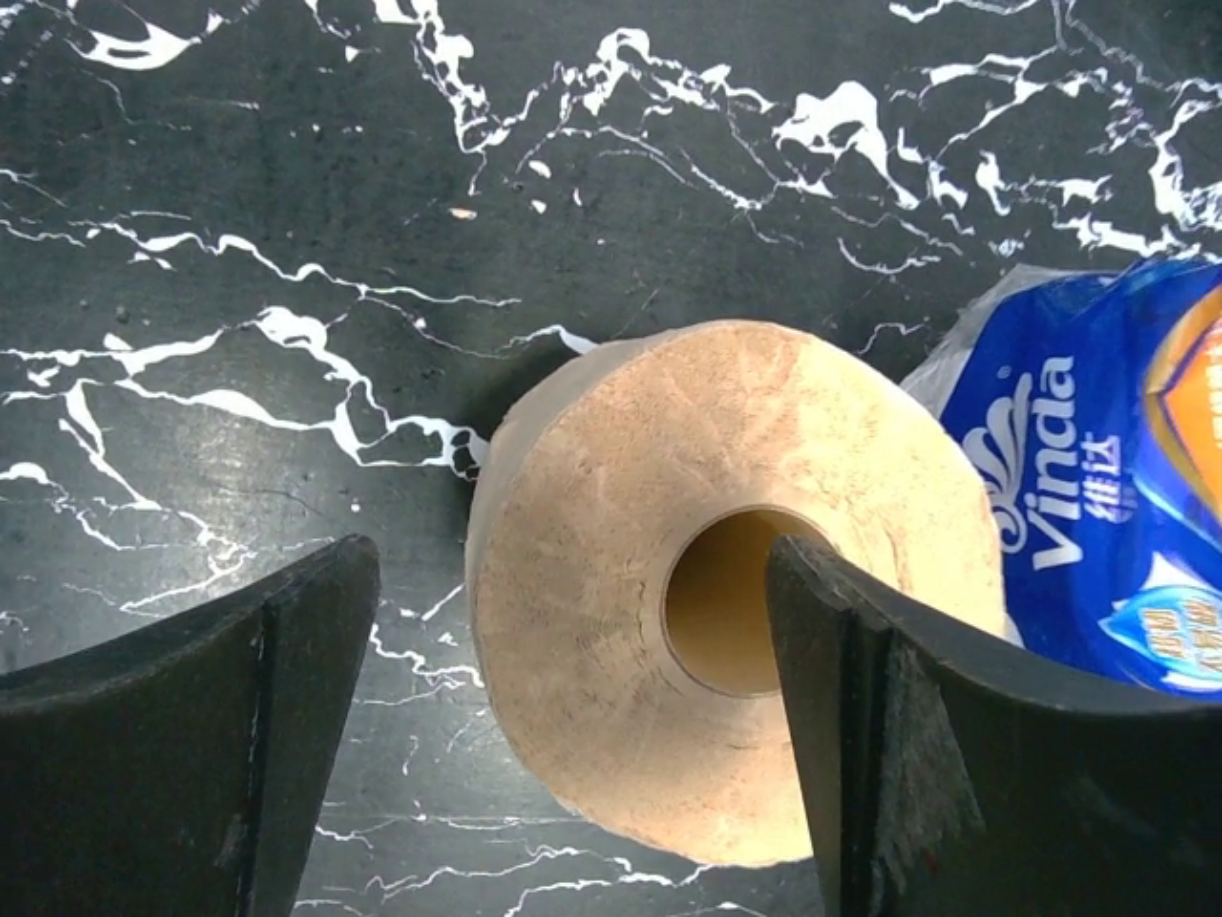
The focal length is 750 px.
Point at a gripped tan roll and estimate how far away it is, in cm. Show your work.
Location: (642, 478)
Edge pixels: (536, 774), (882, 377)
Apparent span = √((882 − 536)² + (774 − 377)²) = 527 px
True span ≈ 10.4 cm
Depth = focal length × true span / apparent span = 750 × 10.4 / 527 = 14.8 cm
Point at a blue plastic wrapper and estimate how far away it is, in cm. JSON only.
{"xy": [1075, 383], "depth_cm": 17.0}
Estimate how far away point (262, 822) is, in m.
0.096
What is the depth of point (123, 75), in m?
0.213
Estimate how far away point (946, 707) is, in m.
0.075
